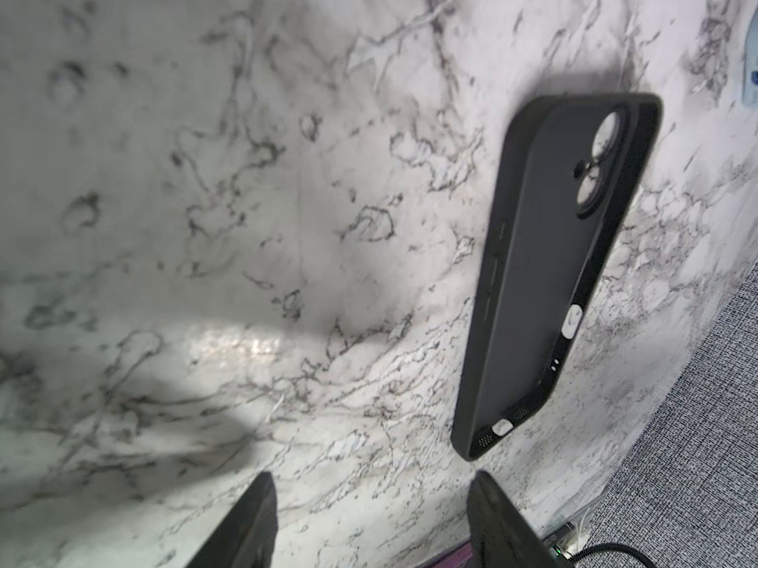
On which side should I place a label so it sits over the black phone case at column 548, row 241, left or right? Right.
Would a gripper starting at the right edge of the image have less or more risk of hitting the black phone case at column 548, row 241 than one at the left edge? More.
